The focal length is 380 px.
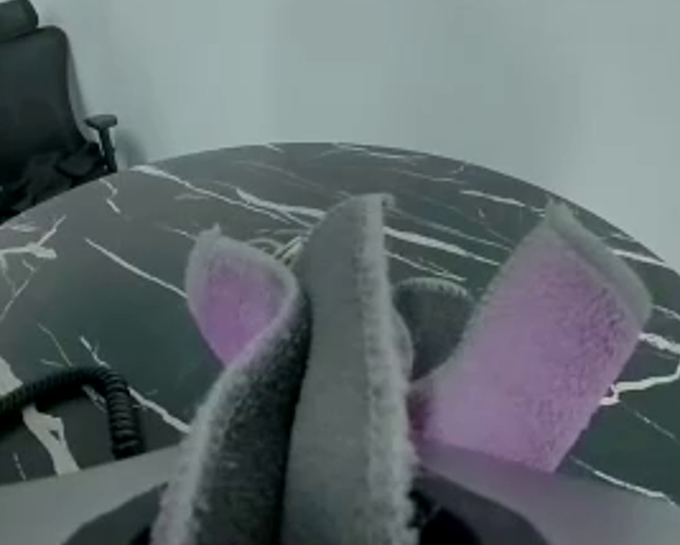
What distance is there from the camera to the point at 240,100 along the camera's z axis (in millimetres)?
884

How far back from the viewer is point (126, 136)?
1.20m

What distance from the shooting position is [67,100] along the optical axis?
3.882ft

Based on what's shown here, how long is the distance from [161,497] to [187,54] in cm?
111.1

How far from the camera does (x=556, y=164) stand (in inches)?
24.23

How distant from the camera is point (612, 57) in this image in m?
0.49

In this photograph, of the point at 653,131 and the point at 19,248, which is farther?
the point at 653,131

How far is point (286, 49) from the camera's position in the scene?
759 mm

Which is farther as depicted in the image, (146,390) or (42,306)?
(42,306)

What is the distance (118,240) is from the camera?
364mm

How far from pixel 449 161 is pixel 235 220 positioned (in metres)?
0.34

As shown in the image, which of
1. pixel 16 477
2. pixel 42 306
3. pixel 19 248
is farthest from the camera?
pixel 19 248

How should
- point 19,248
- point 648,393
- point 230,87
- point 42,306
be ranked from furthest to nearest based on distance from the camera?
point 230,87
point 19,248
point 42,306
point 648,393

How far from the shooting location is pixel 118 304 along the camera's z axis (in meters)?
0.29

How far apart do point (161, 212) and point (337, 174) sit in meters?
0.23

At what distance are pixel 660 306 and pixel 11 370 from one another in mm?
540

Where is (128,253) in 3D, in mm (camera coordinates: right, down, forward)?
(-207, -17, 345)

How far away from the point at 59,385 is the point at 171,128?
3.426 feet

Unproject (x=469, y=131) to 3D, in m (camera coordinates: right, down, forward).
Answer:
(0.241, -0.256, 0.665)

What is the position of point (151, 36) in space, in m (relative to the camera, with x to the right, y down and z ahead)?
(-0.547, -0.688, 0.929)

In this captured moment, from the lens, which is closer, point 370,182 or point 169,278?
point 169,278

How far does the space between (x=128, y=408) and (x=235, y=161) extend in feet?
1.38

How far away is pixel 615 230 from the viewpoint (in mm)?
409
